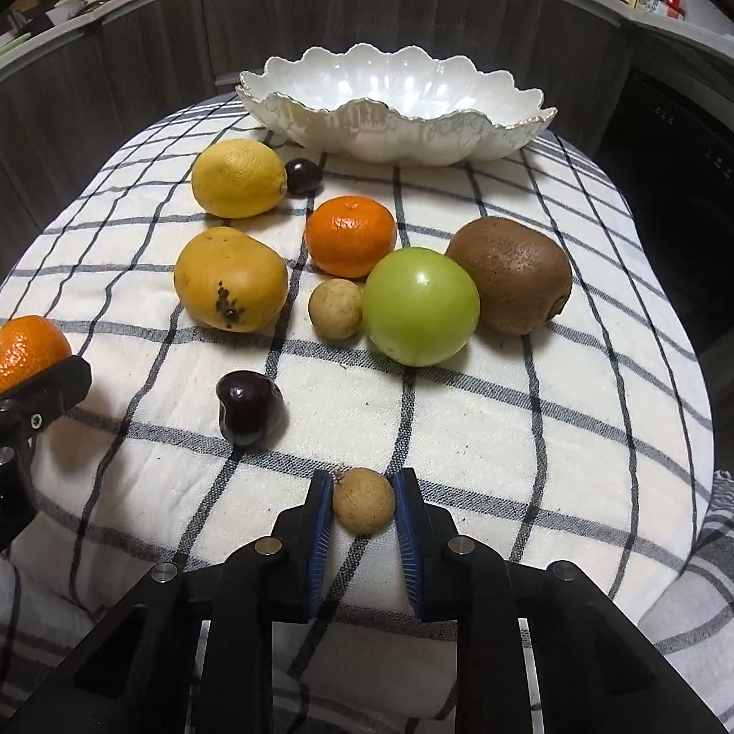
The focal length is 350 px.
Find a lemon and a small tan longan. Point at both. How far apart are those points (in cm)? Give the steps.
Lemon: pixel (237, 178), depth ≈ 16.4 cm
Small tan longan: pixel (363, 500), depth ≈ 11.1 cm
Gap across the image ≈ 17.3 cm
Depth gap = 16.4 − 11.1 = 5.3 cm
Total distance = √(gap across the image² + depth gap²) = √(17.3² + 5.3²) = 18.1 cm
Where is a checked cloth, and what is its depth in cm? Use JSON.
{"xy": [527, 452], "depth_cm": 13.9}
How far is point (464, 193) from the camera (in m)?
0.22
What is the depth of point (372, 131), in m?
0.18
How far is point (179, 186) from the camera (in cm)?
22.2
